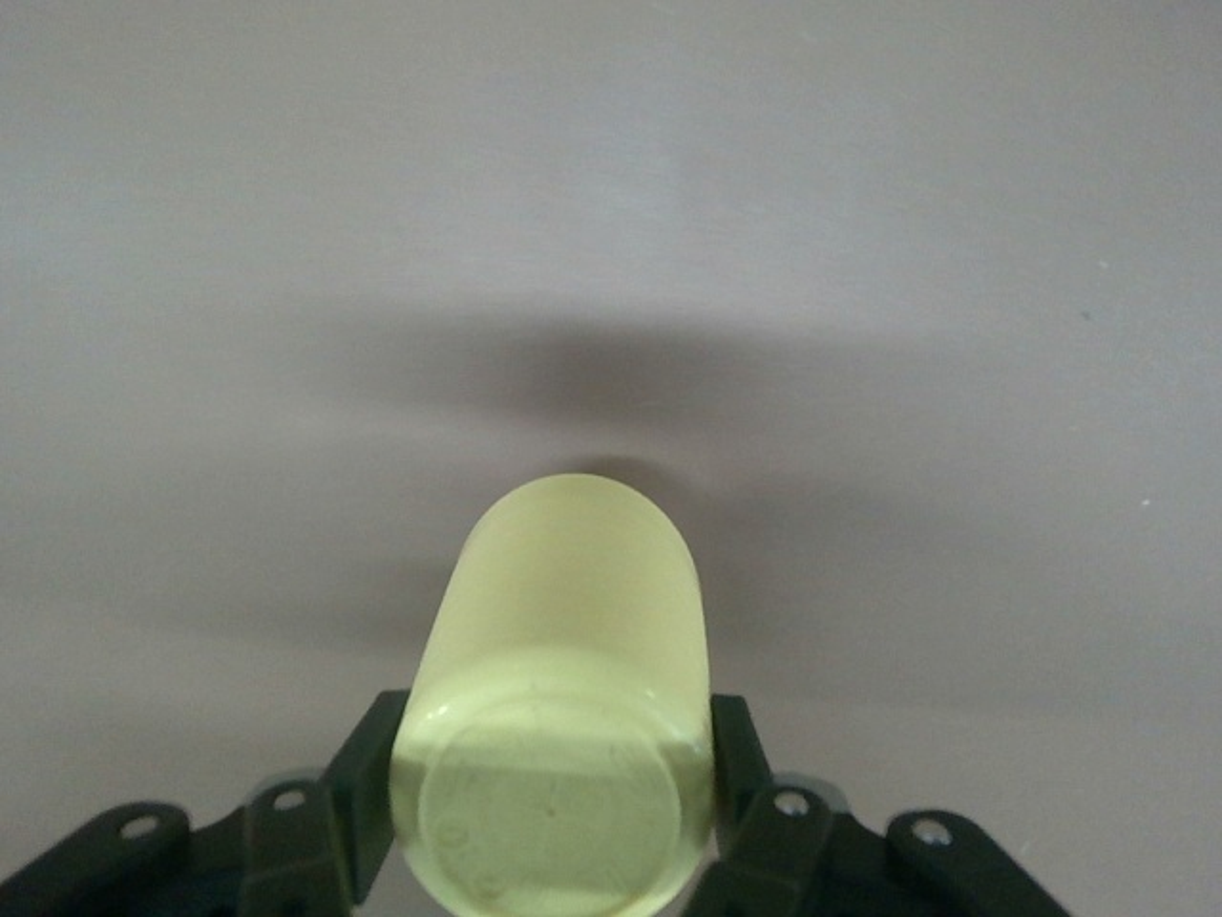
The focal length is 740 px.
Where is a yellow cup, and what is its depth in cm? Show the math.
Pixel: (554, 759)
Endpoints: (411, 695), (707, 695)
Size in the image = 707 - 411 = 296 px
Physical size: about 5.2 cm
Depth = focal length * physical size / size in the image = 740 * 5.2 / 296 = 13.0 cm
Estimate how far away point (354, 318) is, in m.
0.241
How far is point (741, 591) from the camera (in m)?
0.257
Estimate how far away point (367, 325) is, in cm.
24.1
